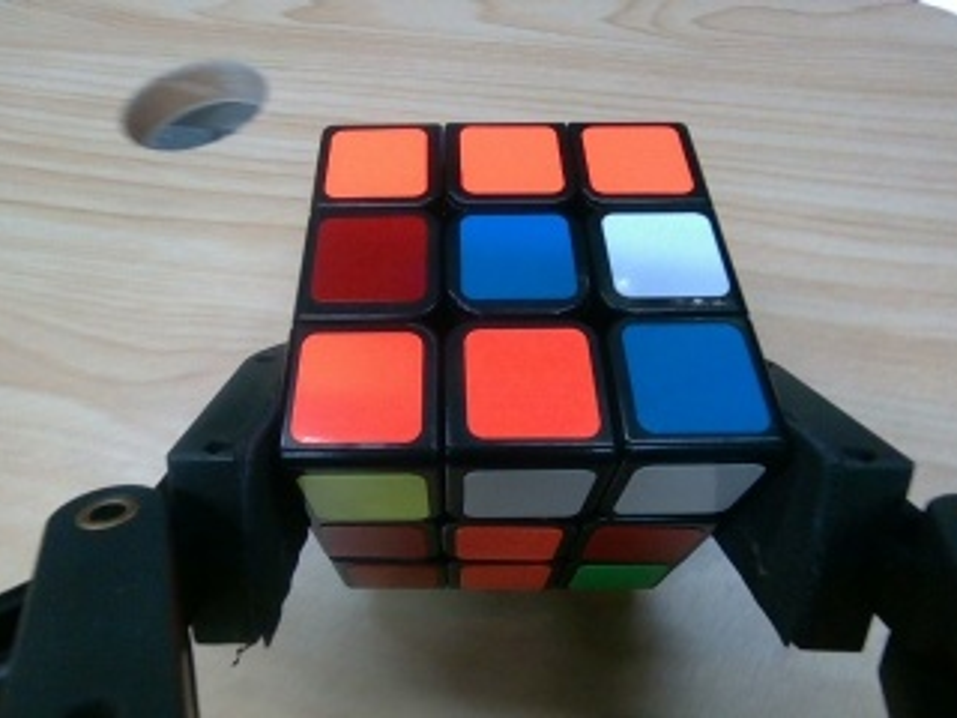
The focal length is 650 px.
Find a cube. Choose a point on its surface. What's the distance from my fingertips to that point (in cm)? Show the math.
Where the fingertips would meet: at (490, 396), depth ~ 11.2 cm
Cube: at (524, 342), depth ~ 7.3 cm
Forward = object depth - fingertip depth = 7.3 - 11.2 = -3.9 cm
Right of the fingertips ~ 0.1 cm
Down from the fingertips ~ -0.8 cm
Straight-line distance = sqrt(forward**2 + right**2 + down**2) = sqrt((-3.9)**2 + 0.1**2 + (-0.8)**2) = 4.0 cm
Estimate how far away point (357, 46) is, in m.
0.23
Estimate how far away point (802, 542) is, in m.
0.07
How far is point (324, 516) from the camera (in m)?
0.08
